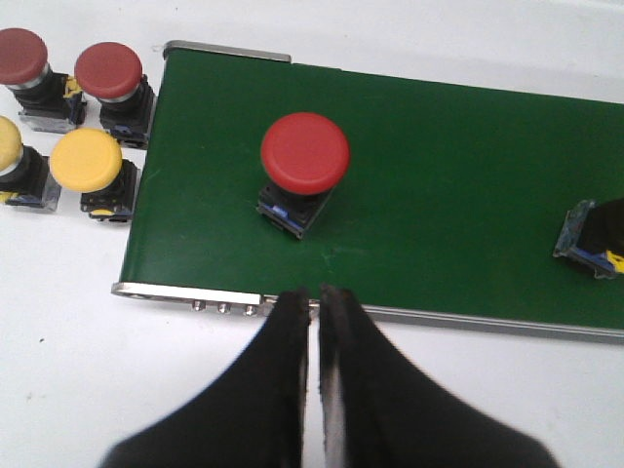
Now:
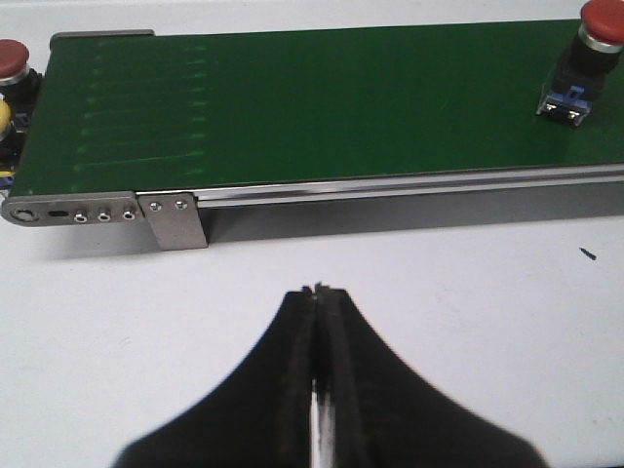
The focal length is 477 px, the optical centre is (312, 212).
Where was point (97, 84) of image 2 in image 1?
[220, 127]
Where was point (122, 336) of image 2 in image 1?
hidden
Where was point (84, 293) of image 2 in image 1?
[180, 355]
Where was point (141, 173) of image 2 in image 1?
[269, 267]
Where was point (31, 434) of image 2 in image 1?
out of view
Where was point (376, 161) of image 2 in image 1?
[535, 296]
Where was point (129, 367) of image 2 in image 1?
hidden
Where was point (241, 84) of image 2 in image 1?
[387, 154]
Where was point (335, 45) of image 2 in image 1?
[504, 112]
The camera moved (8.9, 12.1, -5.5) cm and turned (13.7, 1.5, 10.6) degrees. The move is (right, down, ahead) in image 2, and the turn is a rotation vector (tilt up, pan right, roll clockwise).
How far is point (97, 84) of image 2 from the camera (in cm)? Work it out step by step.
Same point in image 1: (220, 127)
Lens distortion: small
Without the rotation = (220, 127) rotated by (-13.7, -1.5, -10.6) degrees = (204, 261)
Shift in y = 261 − 84 = 177 px
Pixels from centre = 261 − 212 = 49 px
Depth = (focal length × move down − pixels from centre × move ahead) / shift = (477 × 12.1 − 49 × (-5.5)) / 177 = (5771.7 − (-269.5)) / 177 = 6041.2 / 177 = 34.1 cm
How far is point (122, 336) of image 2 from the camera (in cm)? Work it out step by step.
Same point in image 1: hidden, so can't triangulate
Depth ≈ 31.6 cm
